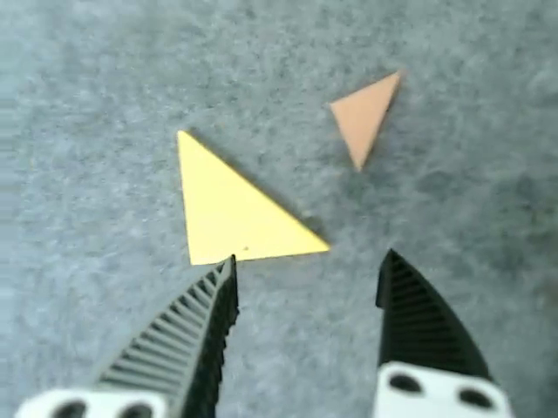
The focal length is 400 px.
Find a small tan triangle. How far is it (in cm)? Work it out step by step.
Location: (364, 113)
Opposite edges: (334, 102), (381, 122)
Size in pixels = sqrt((381 - 334)^2 + (122 - 102)^2) = 51 px
True size: about 2.3 cm
Depth = focal length * true size / size in pixels = 400 * 2.3 / 51 = 18.0 cm
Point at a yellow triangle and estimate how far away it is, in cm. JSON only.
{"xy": [231, 213], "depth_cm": 19.1}
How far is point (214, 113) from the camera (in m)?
0.189
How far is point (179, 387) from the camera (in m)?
0.078
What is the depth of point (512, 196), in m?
0.173
